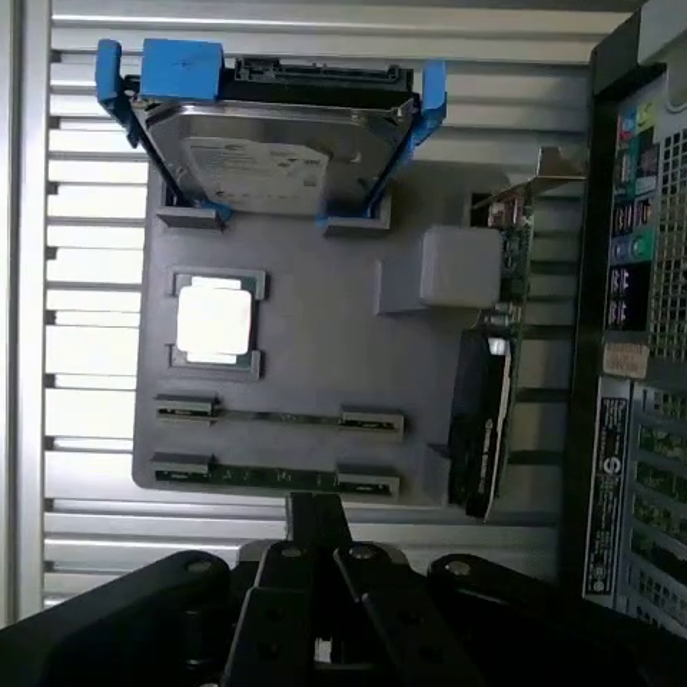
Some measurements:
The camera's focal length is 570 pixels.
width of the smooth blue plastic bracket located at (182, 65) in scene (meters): 0.03
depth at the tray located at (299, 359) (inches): 13
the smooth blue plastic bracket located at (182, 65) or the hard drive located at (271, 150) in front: smooth blue plastic bracket
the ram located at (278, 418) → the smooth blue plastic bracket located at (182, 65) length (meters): 0.21
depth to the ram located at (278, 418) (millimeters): 340
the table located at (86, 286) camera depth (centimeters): 35
